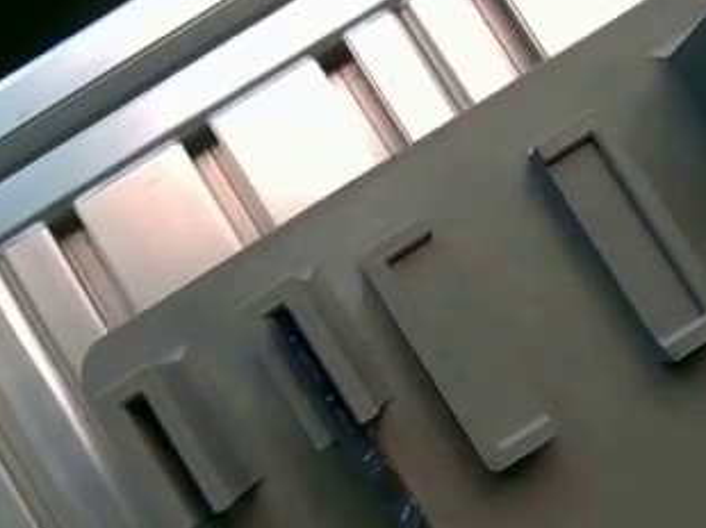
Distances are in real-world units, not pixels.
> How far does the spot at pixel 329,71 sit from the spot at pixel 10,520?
14 cm
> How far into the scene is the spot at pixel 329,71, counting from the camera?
23 cm
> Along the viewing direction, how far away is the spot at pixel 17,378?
23 cm
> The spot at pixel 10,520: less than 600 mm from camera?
yes
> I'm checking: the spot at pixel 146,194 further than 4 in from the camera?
yes
